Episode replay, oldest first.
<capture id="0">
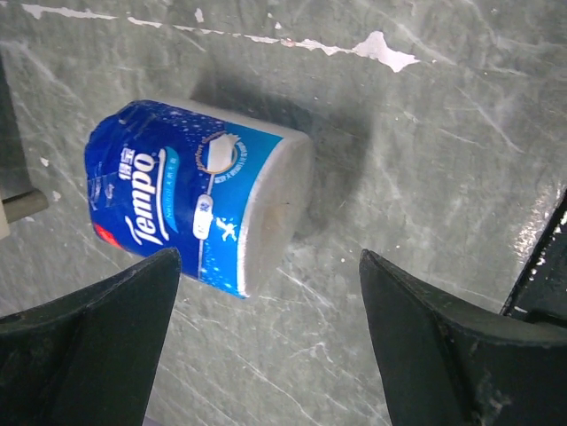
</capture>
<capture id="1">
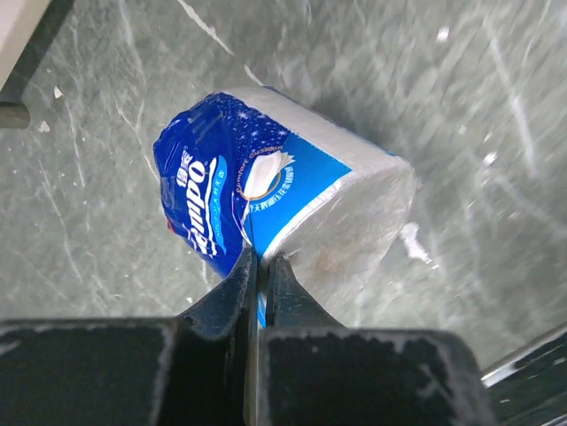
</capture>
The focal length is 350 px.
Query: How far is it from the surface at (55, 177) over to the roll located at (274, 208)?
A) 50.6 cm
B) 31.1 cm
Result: B) 31.1 cm
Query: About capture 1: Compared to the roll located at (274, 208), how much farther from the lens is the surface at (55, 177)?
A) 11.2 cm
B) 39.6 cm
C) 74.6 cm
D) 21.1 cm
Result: D) 21.1 cm
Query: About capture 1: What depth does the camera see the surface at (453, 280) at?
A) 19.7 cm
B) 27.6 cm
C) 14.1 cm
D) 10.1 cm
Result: B) 27.6 cm
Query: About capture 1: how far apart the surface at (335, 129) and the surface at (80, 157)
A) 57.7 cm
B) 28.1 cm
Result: B) 28.1 cm
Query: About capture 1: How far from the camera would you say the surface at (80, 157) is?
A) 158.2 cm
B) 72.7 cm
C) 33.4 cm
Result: C) 33.4 cm
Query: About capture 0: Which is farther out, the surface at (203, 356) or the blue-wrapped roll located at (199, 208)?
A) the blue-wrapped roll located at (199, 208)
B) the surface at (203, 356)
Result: B) the surface at (203, 356)
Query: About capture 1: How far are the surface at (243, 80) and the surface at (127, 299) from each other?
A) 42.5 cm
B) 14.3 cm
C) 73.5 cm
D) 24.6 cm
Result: D) 24.6 cm
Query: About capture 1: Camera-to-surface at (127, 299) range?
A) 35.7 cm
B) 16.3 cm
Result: A) 35.7 cm
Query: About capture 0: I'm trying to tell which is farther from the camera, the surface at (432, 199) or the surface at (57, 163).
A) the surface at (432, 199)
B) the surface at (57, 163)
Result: B) the surface at (57, 163)
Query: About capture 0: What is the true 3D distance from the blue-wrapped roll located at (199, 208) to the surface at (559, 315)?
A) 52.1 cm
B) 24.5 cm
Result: B) 24.5 cm
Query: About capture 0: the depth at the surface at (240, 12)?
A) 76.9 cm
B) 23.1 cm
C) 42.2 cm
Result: B) 23.1 cm
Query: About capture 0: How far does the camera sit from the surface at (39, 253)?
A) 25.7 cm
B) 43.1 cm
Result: B) 43.1 cm
